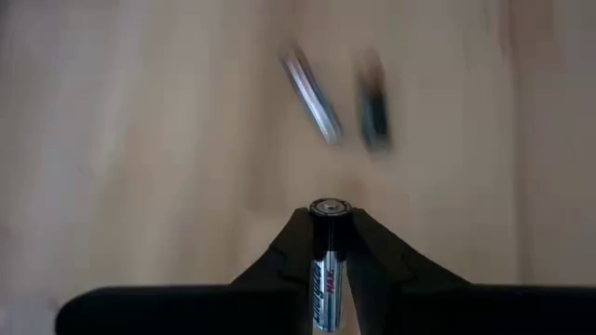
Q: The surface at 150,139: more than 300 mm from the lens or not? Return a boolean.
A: false
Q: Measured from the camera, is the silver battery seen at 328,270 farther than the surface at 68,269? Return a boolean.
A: false
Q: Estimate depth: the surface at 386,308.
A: It's 6.4 cm away.
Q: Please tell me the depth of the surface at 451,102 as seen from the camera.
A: The surface at 451,102 sits about 15.5 cm away.
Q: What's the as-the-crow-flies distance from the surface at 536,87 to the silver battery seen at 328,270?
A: It comes to 13.8 cm.
